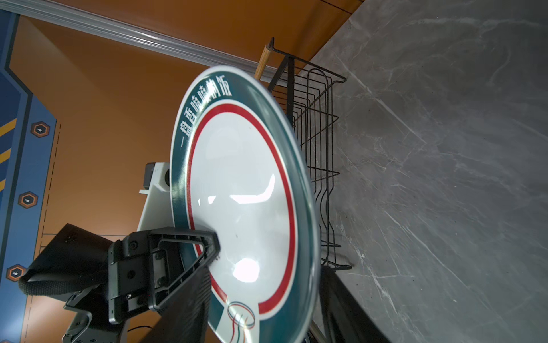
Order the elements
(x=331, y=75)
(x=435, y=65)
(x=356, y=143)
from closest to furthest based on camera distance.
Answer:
(x=435, y=65)
(x=356, y=143)
(x=331, y=75)

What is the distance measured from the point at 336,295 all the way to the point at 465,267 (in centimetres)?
24.9

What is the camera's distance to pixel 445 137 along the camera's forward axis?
0.816 feet

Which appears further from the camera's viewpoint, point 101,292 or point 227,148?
point 101,292

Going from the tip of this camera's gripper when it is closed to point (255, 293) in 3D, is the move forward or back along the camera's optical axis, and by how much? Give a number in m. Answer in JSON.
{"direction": "forward", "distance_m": 0.034}

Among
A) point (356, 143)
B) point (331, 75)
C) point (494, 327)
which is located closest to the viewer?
point (494, 327)

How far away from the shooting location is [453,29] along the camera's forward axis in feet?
0.836

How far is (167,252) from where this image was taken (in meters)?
0.184

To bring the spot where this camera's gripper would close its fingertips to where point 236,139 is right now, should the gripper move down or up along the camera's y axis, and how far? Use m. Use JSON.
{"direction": "up", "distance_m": 0.067}

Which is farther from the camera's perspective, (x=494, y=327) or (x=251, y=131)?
(x=494, y=327)

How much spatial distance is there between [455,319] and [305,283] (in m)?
0.265

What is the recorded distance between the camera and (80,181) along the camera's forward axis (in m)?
0.597

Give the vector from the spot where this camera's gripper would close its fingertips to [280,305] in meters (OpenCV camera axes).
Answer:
(0.008, 0.021, 0.010)

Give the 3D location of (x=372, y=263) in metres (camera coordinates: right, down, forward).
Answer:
(0.181, 0.156, 0.329)

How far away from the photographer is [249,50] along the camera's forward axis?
0.686 meters

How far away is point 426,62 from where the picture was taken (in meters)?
0.283

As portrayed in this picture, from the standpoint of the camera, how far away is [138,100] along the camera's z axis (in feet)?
2.147

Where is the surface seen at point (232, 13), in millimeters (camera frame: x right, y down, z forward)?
(-98, -402, 539)

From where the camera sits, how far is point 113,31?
0.623 metres

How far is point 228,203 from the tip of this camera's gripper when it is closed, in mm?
67

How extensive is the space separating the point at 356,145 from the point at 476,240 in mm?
228

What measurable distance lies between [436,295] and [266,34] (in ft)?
2.240

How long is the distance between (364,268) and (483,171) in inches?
8.72

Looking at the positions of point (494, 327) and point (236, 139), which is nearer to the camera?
point (236, 139)

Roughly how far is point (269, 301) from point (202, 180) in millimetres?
103

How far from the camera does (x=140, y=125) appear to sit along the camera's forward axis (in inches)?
25.75

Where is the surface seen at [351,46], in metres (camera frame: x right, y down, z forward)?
(0.199, -0.263, 0.452)
